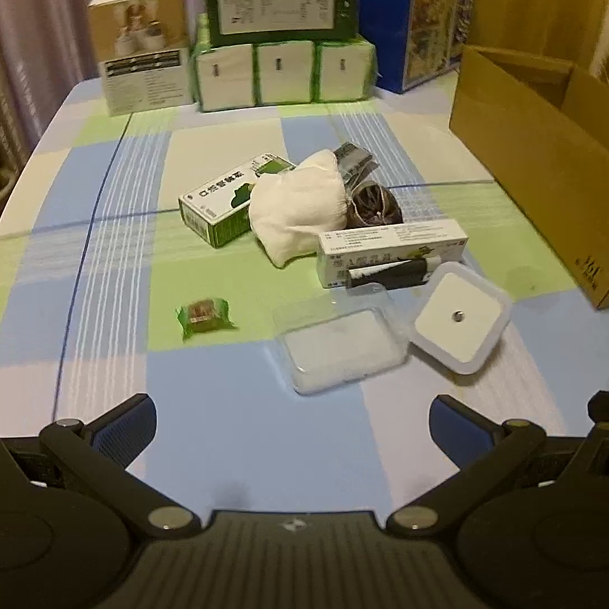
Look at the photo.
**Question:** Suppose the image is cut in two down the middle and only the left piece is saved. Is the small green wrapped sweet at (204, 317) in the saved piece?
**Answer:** yes

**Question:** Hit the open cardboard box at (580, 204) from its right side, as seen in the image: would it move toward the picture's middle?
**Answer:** yes

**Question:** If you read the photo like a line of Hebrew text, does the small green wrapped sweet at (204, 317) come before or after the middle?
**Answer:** after

